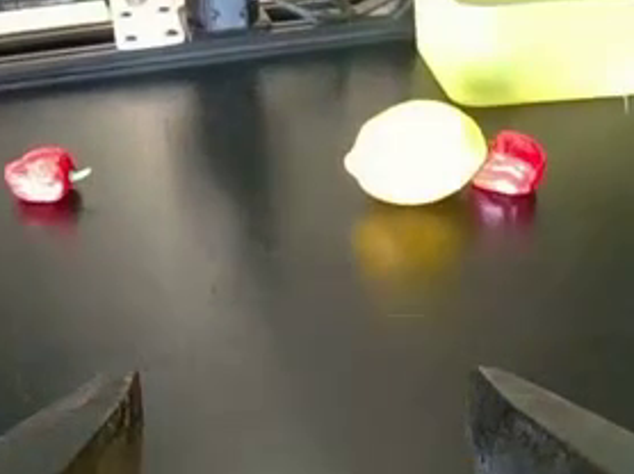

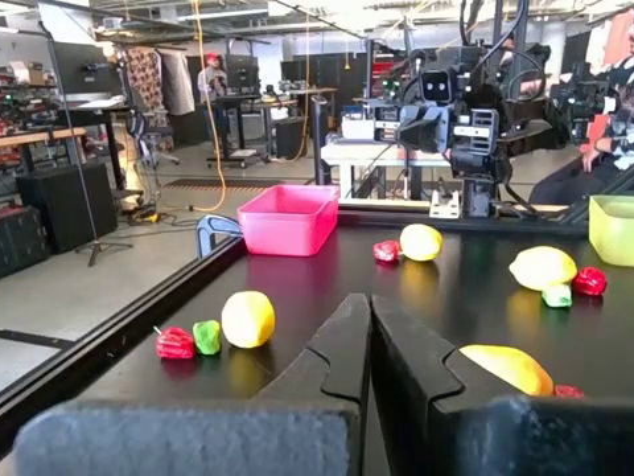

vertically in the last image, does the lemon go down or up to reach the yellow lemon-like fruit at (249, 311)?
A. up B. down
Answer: B.
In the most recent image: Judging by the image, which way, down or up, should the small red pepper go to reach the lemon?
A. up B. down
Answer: A.
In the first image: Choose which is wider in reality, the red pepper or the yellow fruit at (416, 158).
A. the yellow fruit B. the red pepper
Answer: A.
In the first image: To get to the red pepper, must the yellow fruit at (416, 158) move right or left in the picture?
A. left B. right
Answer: A.
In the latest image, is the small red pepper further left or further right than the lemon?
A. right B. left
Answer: B.
